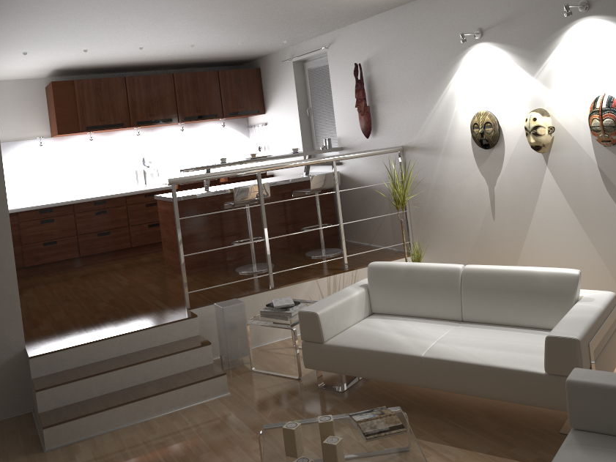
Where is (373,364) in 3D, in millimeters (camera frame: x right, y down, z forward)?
(396, 801, 4087)

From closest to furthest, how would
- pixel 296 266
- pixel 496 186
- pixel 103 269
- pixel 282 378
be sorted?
pixel 282 378, pixel 496 186, pixel 296 266, pixel 103 269

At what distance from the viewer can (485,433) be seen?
12.2 feet

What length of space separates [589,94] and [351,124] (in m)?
2.94

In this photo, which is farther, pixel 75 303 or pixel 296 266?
pixel 296 266

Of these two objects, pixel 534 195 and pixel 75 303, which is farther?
pixel 75 303

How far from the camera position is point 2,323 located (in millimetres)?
4587

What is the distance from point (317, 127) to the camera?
7768 millimetres

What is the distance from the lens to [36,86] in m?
7.80

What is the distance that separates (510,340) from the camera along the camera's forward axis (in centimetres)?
390

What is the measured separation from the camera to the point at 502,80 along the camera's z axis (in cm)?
489

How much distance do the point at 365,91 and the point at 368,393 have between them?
3.22 metres

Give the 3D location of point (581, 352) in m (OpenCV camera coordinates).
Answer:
(1.35, 0.59, 3.34)

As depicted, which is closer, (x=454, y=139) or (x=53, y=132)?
(x=454, y=139)

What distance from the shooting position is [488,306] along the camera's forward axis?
4228mm

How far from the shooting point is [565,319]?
3611mm

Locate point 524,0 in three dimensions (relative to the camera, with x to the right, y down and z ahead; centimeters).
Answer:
(158, -167, 453)

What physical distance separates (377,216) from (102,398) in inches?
132

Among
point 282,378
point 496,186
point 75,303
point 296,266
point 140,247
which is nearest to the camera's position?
point 282,378

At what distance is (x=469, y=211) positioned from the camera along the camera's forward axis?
5.51m

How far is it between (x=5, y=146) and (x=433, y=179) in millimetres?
5220

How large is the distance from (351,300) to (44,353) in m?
2.14

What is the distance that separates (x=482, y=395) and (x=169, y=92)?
5701 mm
